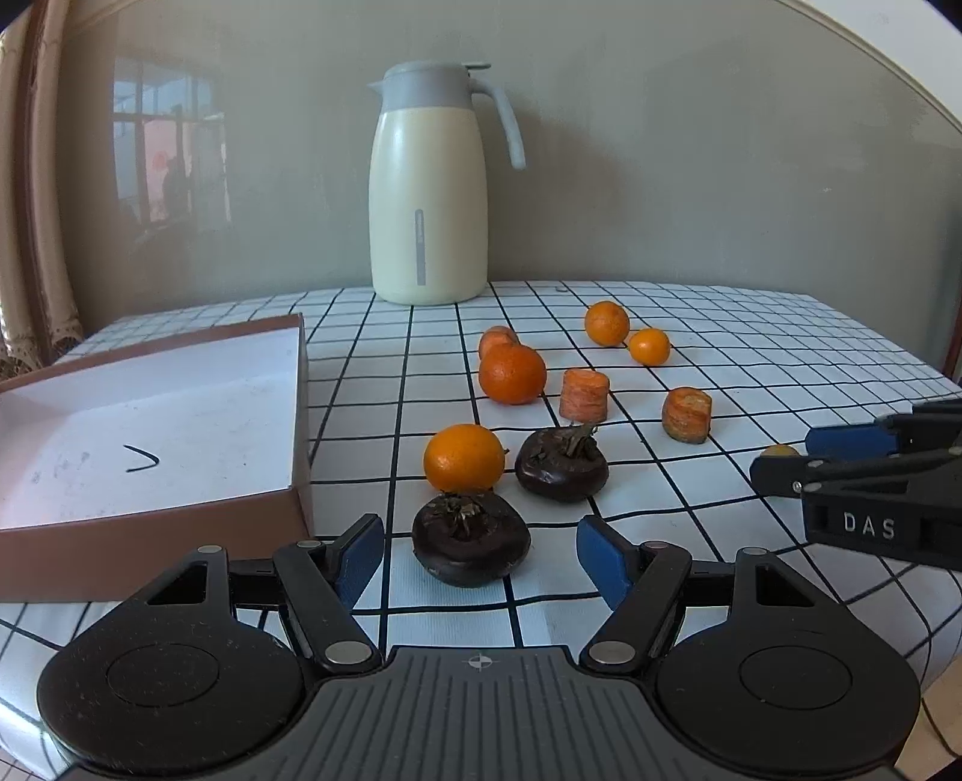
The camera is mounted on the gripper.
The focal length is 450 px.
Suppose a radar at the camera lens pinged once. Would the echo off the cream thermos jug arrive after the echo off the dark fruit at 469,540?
Yes.

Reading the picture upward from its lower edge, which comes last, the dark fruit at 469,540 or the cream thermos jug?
The cream thermos jug.

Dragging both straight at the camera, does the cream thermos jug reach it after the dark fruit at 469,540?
Yes.

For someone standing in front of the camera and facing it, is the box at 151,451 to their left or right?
Right.

